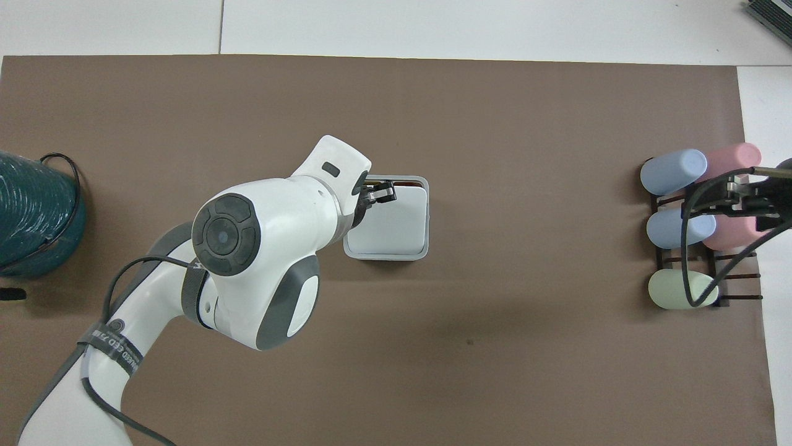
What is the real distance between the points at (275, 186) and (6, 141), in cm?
87.3
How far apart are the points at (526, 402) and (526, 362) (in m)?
0.077
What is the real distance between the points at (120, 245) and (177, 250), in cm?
53.5
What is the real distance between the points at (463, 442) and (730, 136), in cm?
85.3
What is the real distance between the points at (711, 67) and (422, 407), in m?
0.954
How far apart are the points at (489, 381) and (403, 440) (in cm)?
20.3
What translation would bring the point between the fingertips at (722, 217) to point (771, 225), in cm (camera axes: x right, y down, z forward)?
4.1, 1.1, -2.2
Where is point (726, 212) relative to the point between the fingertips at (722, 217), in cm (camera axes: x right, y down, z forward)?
-4.4, -0.4, -6.4
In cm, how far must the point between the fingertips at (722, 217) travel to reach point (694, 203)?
9.7
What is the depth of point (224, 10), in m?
0.946
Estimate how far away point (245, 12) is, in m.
0.946
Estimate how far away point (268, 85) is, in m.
0.923
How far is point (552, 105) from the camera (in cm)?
92.2
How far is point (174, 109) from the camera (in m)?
0.906
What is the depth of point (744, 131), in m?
0.914
